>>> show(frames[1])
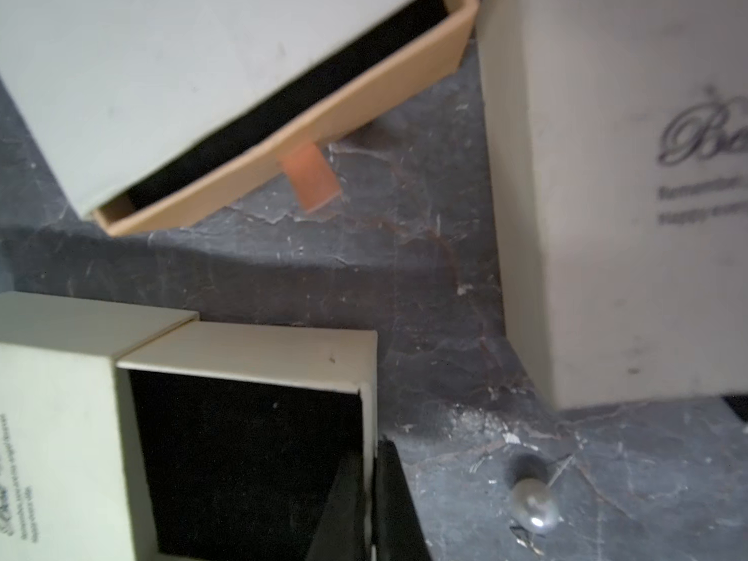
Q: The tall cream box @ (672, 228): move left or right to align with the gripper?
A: left
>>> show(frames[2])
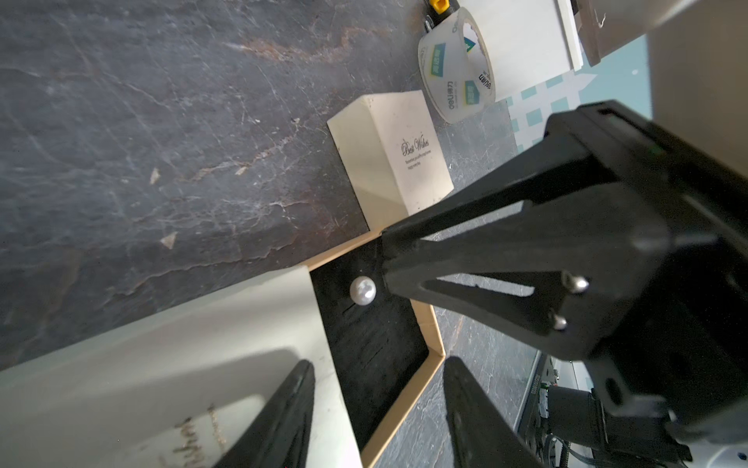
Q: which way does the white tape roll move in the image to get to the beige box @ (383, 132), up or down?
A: down
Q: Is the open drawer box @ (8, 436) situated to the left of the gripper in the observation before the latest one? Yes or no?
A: yes
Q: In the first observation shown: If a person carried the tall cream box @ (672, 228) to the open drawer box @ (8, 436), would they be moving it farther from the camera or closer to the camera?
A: farther
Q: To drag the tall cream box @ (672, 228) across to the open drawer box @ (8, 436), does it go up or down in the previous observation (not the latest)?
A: down
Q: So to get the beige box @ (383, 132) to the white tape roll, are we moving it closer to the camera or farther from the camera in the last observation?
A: farther
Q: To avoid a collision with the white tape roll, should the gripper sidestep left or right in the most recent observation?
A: left
